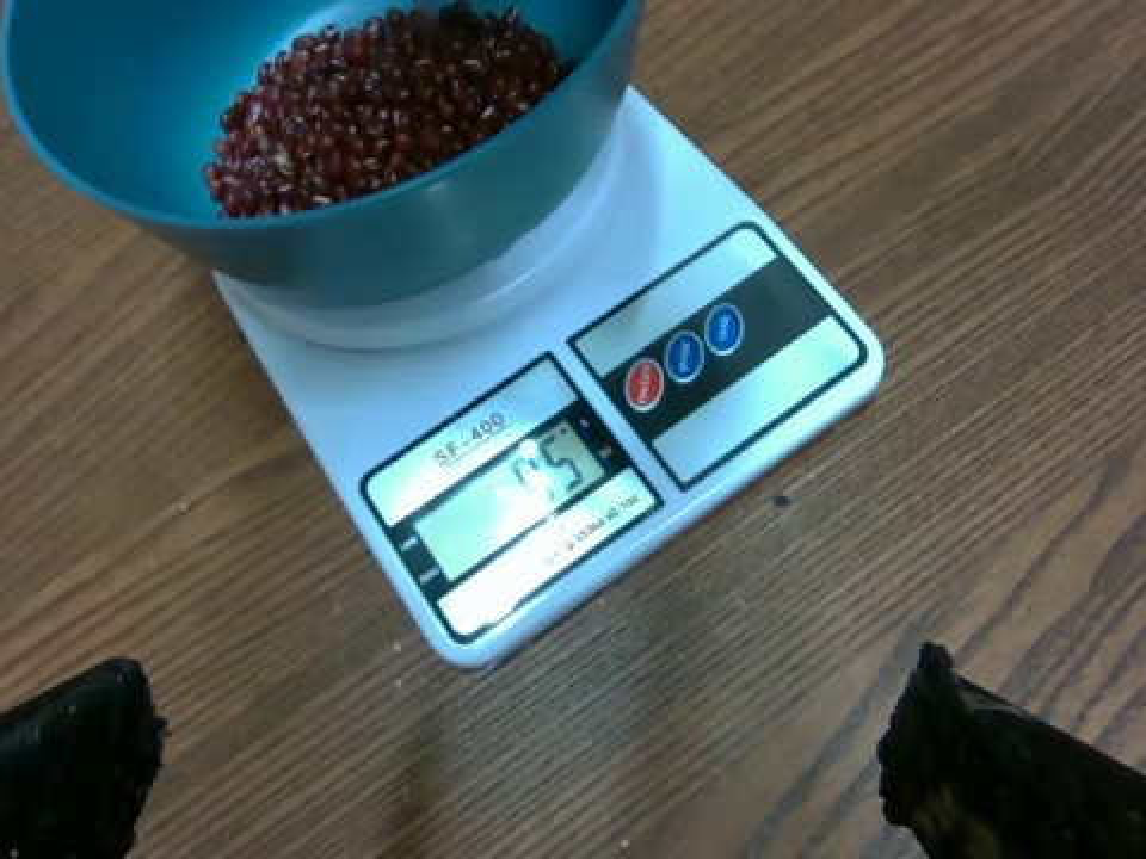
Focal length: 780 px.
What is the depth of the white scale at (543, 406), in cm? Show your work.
True size: about 15.1 cm
Edge pixels: (333, 483), (765, 215)
Apparent size = sqrt((765 - 333)^2 + (483 - 215)^2) = 508 px
Depth = focal length * true size / apparent size = 780 * 15.1 / 508 = 23.2 cm
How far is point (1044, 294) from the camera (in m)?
0.235
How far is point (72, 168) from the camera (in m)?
0.178
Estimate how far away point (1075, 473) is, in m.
0.214
